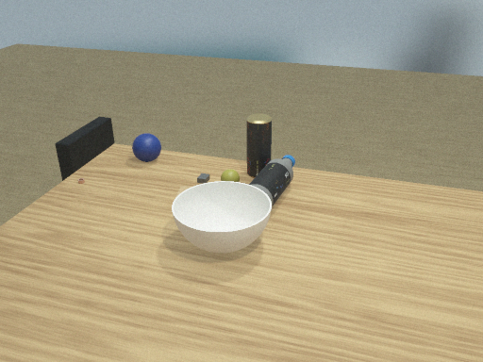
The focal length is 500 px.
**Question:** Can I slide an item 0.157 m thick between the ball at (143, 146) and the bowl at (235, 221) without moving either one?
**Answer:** Yes.

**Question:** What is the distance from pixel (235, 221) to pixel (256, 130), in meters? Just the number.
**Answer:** 0.216

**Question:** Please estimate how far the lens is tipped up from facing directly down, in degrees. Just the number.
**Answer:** 62

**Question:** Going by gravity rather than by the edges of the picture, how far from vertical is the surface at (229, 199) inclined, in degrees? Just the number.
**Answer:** 25

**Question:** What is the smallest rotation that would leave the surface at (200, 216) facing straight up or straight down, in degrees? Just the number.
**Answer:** 50

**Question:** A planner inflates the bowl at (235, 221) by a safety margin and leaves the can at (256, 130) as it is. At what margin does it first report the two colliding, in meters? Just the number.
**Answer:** 0.154

